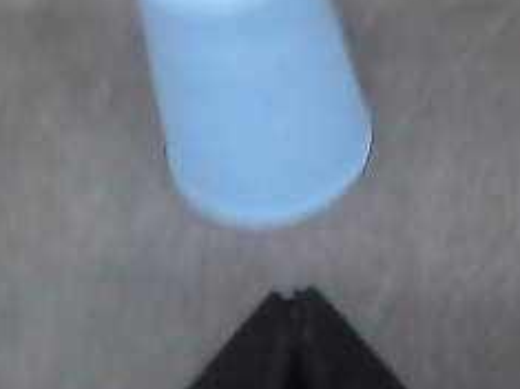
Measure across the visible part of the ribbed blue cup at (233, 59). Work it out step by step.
True size ≈ 7.0 cm
Edges: (154, 86), (338, 25)
Size in pixels = sqrt((338 - 154)^2 + (86 - 25)^2) = 194 px
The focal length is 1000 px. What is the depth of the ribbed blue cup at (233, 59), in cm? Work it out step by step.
Distance = focal length * true size / size in pixels = 1000 * 7.0 / 194 = 36.1 cm
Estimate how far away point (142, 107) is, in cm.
43.0
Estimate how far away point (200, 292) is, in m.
0.368
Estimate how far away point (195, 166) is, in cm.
37.6
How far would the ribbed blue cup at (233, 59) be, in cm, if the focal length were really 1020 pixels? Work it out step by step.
Distance = focal length * true size / size in pixels = 1020 * 7.0 / 194 = 36.8 cm
